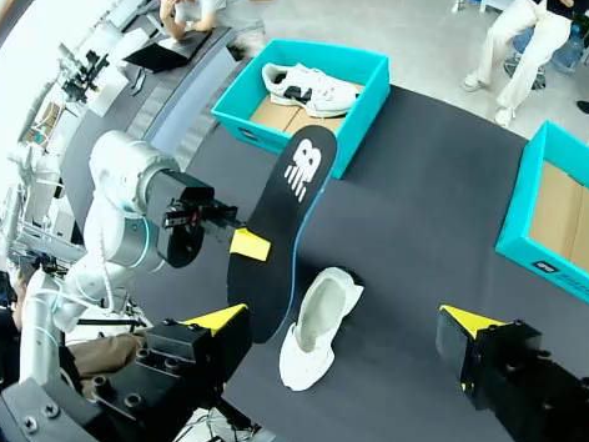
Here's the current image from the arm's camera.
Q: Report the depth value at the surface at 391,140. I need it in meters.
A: It's roughly 0.592 m from the lens.
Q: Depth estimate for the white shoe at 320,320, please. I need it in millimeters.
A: The camera is 469 mm from the white shoe at 320,320.
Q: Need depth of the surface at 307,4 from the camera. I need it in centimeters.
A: It's roughly 212.6 cm from the lens.
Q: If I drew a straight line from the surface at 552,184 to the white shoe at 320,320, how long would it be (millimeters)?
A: Roughly 645 mm in a straight line.
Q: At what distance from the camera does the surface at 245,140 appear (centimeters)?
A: 73.1 cm, roughly.
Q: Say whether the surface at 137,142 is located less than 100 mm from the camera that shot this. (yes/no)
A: No.
